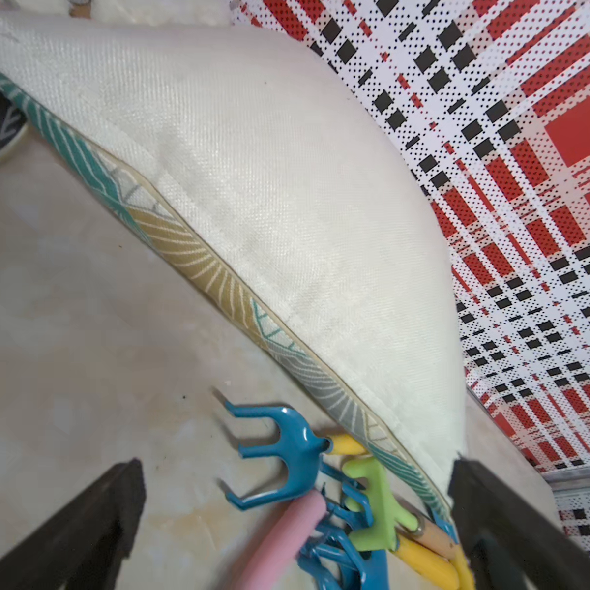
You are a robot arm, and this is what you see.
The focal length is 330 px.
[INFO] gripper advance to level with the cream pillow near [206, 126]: 144 millimetres
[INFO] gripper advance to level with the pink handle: 88 millimetres
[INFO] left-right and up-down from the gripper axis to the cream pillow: Left: 50 millimetres / up: 82 millimetres
